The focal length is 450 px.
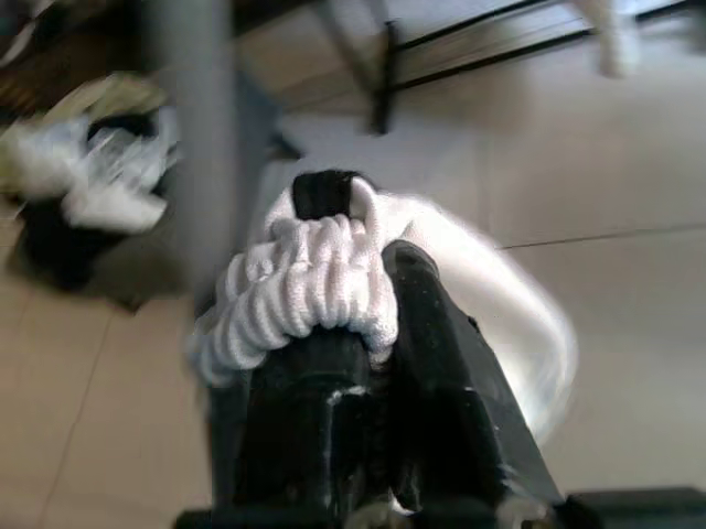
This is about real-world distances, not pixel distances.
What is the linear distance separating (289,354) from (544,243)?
2.896 ft

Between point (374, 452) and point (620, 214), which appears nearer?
point (374, 452)

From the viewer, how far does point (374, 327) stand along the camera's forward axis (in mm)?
63

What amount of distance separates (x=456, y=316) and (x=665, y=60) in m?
1.113

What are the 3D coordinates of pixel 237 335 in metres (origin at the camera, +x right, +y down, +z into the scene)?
(-0.017, 0.012, 0.067)

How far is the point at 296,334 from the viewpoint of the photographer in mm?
61

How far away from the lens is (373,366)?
63 mm

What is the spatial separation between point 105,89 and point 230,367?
1.001m

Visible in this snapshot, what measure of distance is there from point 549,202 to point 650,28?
44.9 centimetres

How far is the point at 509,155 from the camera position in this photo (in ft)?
3.178

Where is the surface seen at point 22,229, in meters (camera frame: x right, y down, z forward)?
(-0.640, -0.054, 0.876)

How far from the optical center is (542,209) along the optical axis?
0.884 metres

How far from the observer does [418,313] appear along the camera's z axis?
66mm

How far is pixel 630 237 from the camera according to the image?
0.809 meters

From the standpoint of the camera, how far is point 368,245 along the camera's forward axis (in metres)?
0.075

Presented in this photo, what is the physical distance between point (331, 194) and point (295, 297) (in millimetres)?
39

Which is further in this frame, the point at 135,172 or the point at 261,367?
the point at 135,172

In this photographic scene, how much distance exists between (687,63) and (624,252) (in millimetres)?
414

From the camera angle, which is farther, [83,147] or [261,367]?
[83,147]

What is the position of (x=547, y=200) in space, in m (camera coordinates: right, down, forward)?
(0.389, -0.114, 0.887)

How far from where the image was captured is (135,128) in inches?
34.10
